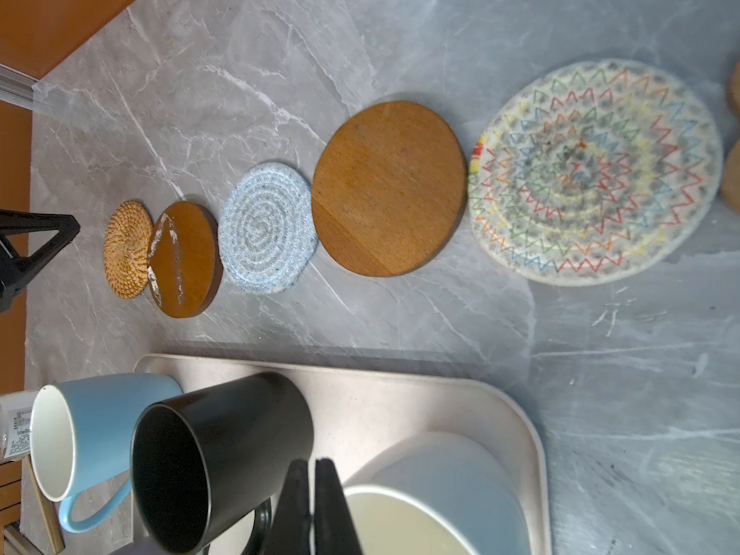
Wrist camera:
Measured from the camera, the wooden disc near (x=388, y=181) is 23.4 cm away.
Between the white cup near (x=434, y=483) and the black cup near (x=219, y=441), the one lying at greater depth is the black cup.
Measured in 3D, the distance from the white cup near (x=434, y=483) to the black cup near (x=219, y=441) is 12.3 cm.
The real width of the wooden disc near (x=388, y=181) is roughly 10.7 cm.
